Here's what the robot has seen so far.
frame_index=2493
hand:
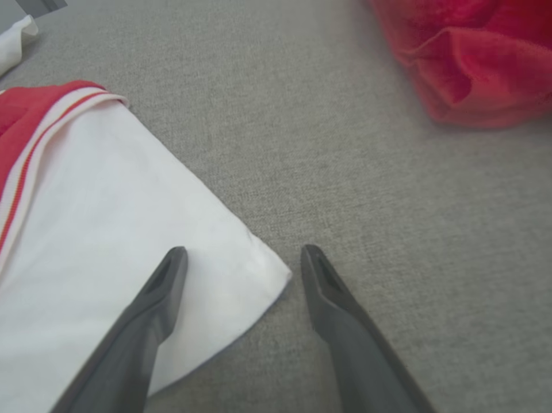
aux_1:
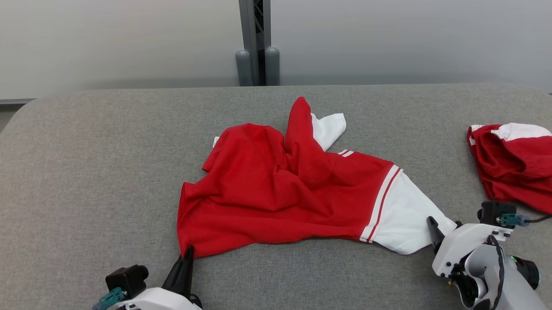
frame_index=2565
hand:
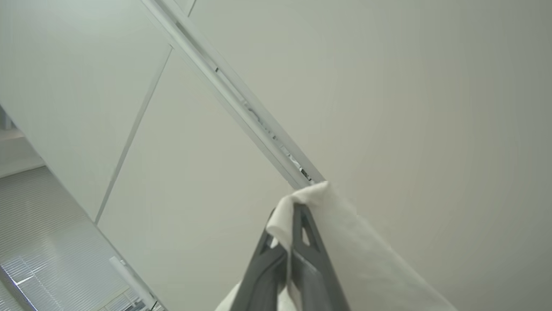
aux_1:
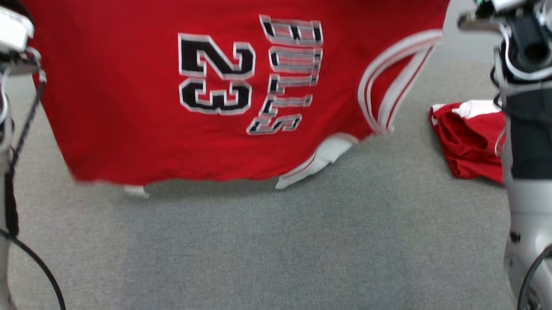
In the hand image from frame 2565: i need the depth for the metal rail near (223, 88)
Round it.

0.60 metres.

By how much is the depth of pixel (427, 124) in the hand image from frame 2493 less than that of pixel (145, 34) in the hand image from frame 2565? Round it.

0.55 metres.

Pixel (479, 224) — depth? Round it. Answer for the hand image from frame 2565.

0.45 metres.

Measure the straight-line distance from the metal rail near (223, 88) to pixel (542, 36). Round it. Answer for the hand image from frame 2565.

0.55 metres.

